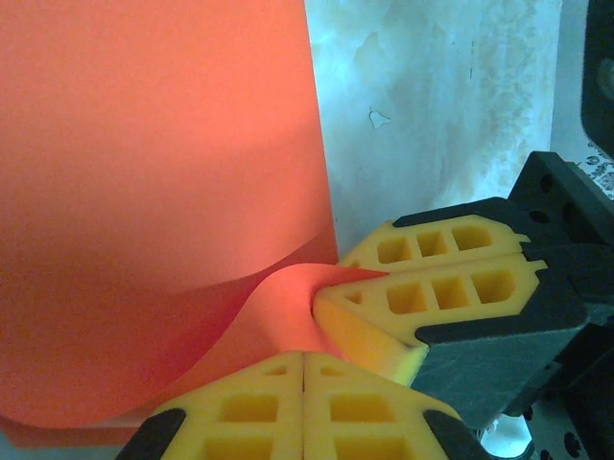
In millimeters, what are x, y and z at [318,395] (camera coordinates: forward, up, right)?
(70, -30, 3)

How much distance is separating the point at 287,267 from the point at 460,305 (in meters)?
0.049

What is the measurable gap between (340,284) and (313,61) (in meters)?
0.068

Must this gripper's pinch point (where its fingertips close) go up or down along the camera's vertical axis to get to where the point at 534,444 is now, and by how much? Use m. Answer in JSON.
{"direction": "down", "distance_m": 0.038}

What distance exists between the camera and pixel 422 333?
0.315 feet

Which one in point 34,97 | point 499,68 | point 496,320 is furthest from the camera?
point 499,68

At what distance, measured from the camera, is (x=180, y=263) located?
0.281 feet

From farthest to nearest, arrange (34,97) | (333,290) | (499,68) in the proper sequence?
(499,68), (333,290), (34,97)

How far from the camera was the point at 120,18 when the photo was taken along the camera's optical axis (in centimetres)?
7.0

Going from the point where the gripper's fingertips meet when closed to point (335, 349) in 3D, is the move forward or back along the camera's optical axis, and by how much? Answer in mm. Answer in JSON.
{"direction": "forward", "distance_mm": 27}

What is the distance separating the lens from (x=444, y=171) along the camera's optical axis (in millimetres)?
207

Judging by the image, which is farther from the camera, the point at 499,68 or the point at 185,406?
the point at 499,68

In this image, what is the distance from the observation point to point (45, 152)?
0.063m

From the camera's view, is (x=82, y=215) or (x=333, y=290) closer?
(x=82, y=215)

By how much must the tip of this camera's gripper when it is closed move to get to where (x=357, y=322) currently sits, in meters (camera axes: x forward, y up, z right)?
(0.012, 0.009, 0.015)

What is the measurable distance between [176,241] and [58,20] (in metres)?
0.045

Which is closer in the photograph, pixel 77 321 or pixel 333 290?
pixel 77 321

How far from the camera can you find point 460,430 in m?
0.059

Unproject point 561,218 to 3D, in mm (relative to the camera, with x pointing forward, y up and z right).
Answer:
(120, 5, 84)

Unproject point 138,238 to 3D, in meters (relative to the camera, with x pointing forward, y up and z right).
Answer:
(0.077, -0.001, -0.033)

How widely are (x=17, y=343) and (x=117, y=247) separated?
0.074 ft

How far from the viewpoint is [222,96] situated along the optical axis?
0.294 feet

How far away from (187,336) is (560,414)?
4.56 inches

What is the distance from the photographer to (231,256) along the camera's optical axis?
0.097 meters

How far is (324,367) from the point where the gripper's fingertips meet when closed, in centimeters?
1.4

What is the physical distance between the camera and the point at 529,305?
0.094m
